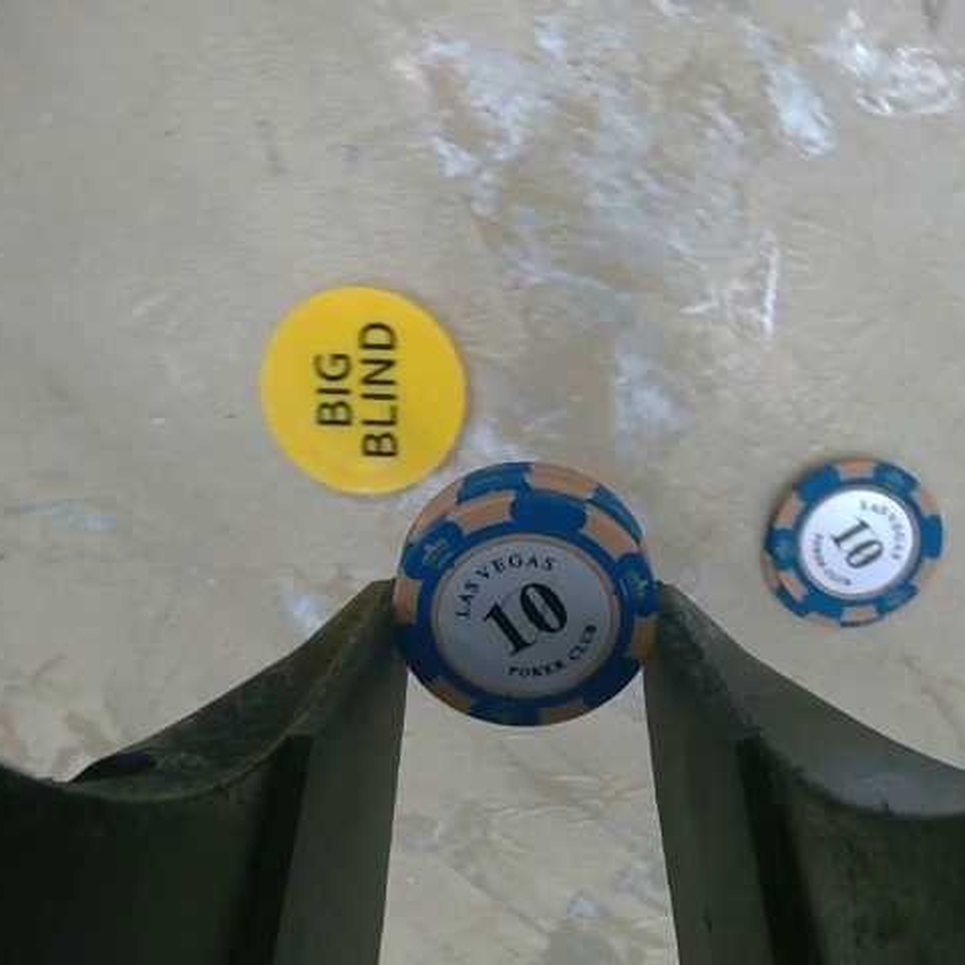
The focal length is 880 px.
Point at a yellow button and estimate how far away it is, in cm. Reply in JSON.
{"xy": [360, 362], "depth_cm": 20.7}
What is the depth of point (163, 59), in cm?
19.8
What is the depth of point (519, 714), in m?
0.136
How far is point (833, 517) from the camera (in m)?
0.207
